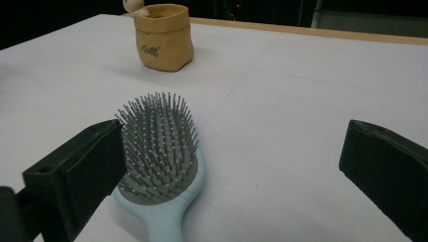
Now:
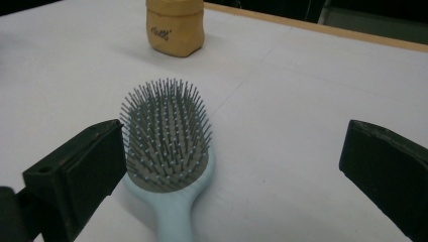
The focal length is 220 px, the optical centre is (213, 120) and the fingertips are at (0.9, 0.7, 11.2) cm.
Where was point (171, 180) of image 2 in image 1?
[160, 192]
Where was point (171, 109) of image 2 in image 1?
[159, 121]
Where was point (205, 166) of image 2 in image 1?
[194, 175]
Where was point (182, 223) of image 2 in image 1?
[172, 233]
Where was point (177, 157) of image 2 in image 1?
[165, 168]
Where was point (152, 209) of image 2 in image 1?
[143, 221]
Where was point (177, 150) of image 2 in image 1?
[164, 161]
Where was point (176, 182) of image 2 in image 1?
[165, 192]
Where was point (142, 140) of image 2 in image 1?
[130, 154]
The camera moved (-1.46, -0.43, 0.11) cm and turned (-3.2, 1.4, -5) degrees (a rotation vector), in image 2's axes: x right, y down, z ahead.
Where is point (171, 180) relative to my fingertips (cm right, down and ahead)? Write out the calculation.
Same point in image 1: (160, 192)
Lens distortion: small
Without the rotation = (160, 192) rotated by (3.2, -1.4, 5) degrees = (150, 174)
Shift in x = 150 - 171 = -21 px
Pixels from centre = 150 - 213 = -63 px
Depth = (focal length × move right - pixels from centre × move ahead) / shift = (220 × (-1.46) - (-63) × 0.11) / (-21) = (-321.2 - (-6.93)) / (-21) = -314.27 / (-21) = 15.0 cm
Right of the camera = (x - centre x) × depth / focal length = (171 - 213) × 15.0 / 220 = -2.9 cm
Down from the camera = (y - centre y) × depth / focal length = (180 - 120) × 15.0 / 220 = 4.1 cm
Offset = (right, down, depth) - fingertips = (-2.9, 4.1, 15.0) - (0.9, 0.7, 11.2) = (-3.8, 3.4, 3.8) cm
Between the fingers? no
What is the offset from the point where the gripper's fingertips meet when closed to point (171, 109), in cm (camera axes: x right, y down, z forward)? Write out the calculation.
Same point in image 1: (159, 121)
Lens distortion: small
Without the rotation = (159, 121) rotated by (3.2, -1.4, 5) degrees = (154, 104)
Shift in x = 154 - 171 = -17 px
Pixels from centre = 154 - 213 = -59 px
Depth = (focal length × move right - pixels from centre × move ahead) / shift = (220 × (-1.46) - (-59) × 0.11) / (-17) = (-321.2 - (-6.49)) / (-17) = -314.71 / (-17) = 18.5 cm
Right of the camera = (x - centre x) × depth / focal length = (171 - 213) × 18.5 / 220 = -3.5 cm
Down from the camera = (y - centre y) × depth / focal length = (109 - 120) × 18.5 / 220 = -0.9 cm
Offset = (right, down, depth) - fingertips = (-3.5, -0.9, 18.5) - (0.9, 0.7, 11.2) = (-4.4, -1.6, 7.3) cm
Between the fingers? no
